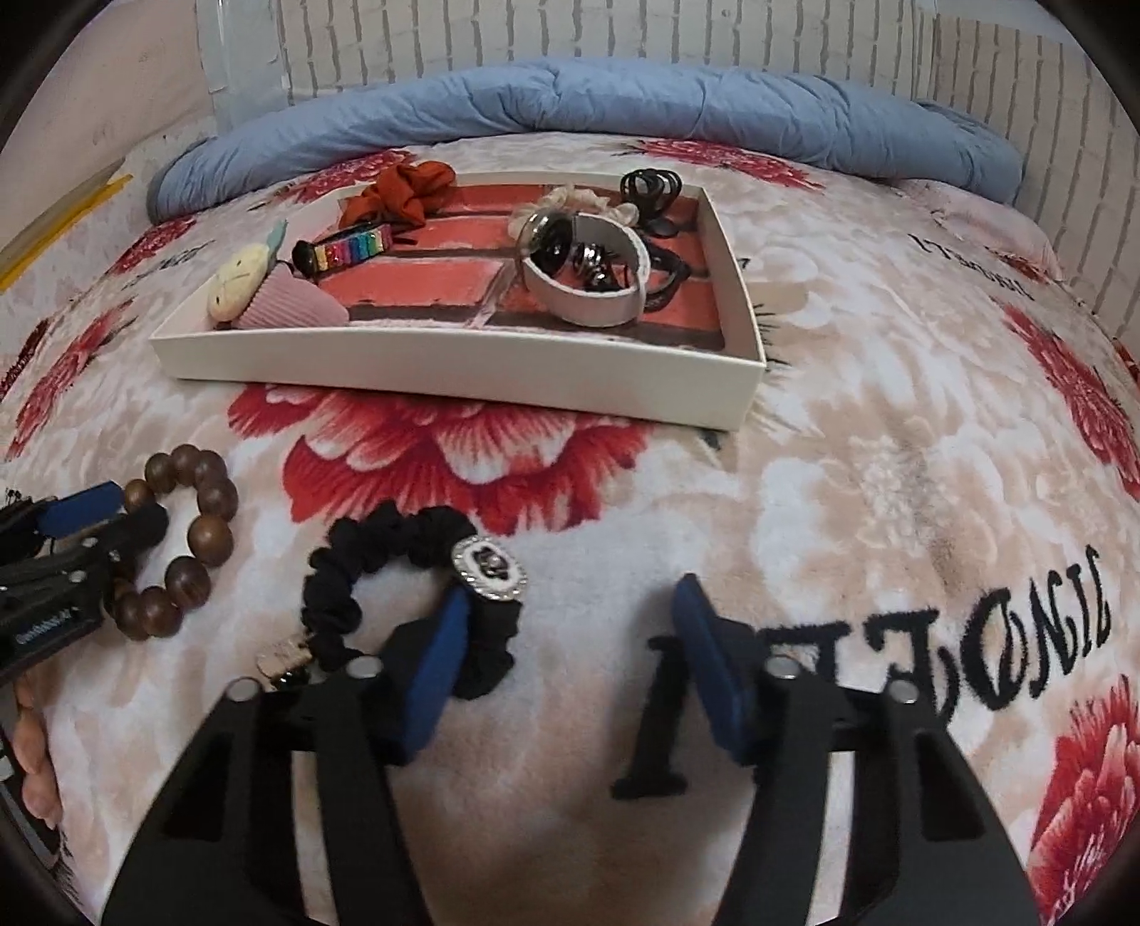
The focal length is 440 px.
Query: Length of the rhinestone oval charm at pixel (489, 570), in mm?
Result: 23 millimetres
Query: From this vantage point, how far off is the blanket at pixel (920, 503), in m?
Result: 0.14 metres
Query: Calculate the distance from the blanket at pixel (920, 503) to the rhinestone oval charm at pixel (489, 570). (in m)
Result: 0.17 metres
